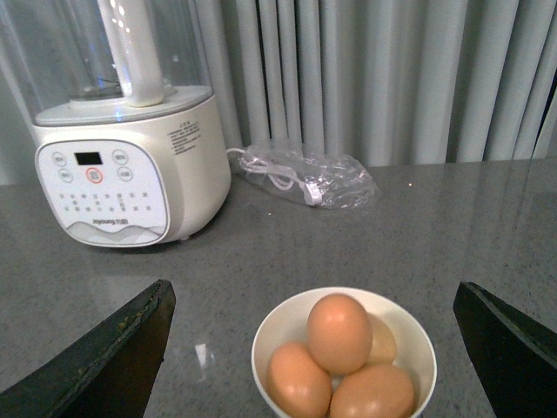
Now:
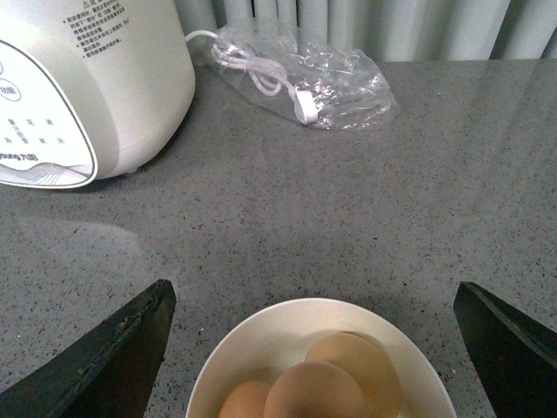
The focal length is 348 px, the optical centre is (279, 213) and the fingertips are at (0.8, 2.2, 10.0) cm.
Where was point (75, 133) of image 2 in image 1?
[160, 202]
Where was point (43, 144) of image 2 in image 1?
[136, 211]
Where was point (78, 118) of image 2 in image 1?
[165, 191]
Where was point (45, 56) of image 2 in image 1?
[154, 152]
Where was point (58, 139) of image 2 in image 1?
[147, 207]
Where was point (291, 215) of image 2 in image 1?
[307, 261]
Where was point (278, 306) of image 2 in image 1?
[307, 293]
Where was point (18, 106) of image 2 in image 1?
[128, 184]
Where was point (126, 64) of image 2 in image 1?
[196, 161]
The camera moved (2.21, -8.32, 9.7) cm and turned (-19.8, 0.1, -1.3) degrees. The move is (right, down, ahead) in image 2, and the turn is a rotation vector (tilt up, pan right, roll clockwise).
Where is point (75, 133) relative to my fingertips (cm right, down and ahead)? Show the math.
In image 1: (160, 202)
Lens distortion: small
Without the rotation = (160, 202) rotated by (19.8, -0.1, 1.3) degrees = (152, 72)
Shift in x = 152 - 75 = 77 px
Pixels from centre = 152 - 279 = -127 px
Depth = (focal length × move right - pixels from centre × move ahead) / shift = (348 × 2.21 - (-127) × 9.7) / 77 = (769.08 - (-1231.9)) / 77 = 2000.98 / 77 = 26.0 cm
Right of the camera ≈ -15.4 cm
Down from the camera ≈ -6.0 cm
From the fingertips = (right, down, depth) - fingertips = (-15.4, -6.0, 26.0) - (0.8, 2.2, 10.0) = (-16.2, -8.2, 16.0) cm
Is that point where the fingertips would close? no
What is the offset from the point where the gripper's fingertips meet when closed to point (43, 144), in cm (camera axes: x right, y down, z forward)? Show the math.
In image 1: (136, 211)
Lens distortion: small
Without the rotation = (136, 211) rotated by (19.8, -0.1, 1.3) degrees = (127, 82)
Shift in x = 127 - 43 = 84 px
Pixels from centre = 127 - 279 = -152 px
Depth = (focal length × move right - pixels from centre × move ahead) / shift = (348 × 2.21 - (-152) × 9.7) / 84 = (769.08 - (-1474.4)) / 84 = 2243.48 / 84 = 26.7 cm
Right of the camera ≈ -18.3 cm
Down from the camera ≈ -5.4 cm
From the fingertips = (right, down, depth) - fingertips = (-18.3, -5.4, 26.7) - (0.8, 2.2, 10.0) = (-19.1, -7.6, 16.7) cm
Is that point where the fingertips would close? no
